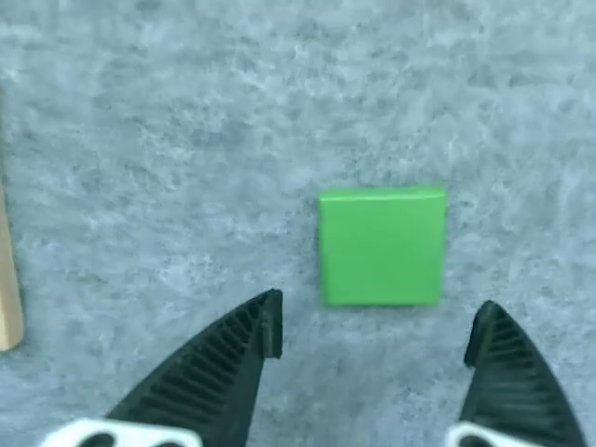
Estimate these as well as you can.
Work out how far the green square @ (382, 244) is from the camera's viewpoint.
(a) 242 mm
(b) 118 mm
(b) 118 mm
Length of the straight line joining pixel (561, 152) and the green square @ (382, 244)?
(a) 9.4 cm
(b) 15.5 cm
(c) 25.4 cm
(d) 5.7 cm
(d) 5.7 cm
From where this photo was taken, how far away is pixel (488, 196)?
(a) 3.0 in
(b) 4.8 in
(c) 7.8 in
(b) 4.8 in
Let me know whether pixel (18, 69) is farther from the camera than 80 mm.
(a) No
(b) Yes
(b) Yes
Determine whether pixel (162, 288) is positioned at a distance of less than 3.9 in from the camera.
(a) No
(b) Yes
(a) No
